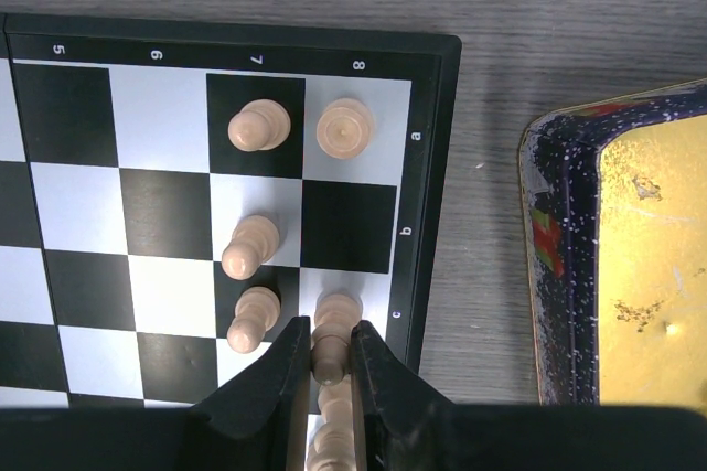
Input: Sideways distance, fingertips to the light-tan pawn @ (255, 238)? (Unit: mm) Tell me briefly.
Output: Best guess: 23 millimeters left.
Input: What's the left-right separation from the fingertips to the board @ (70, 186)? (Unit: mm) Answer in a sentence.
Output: My estimate is 90 millimeters left.
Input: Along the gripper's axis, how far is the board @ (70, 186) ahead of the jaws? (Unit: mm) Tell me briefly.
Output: About 46 millimeters along the axis.
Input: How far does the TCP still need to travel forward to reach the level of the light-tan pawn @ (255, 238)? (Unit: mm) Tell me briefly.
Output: 23 millimeters.
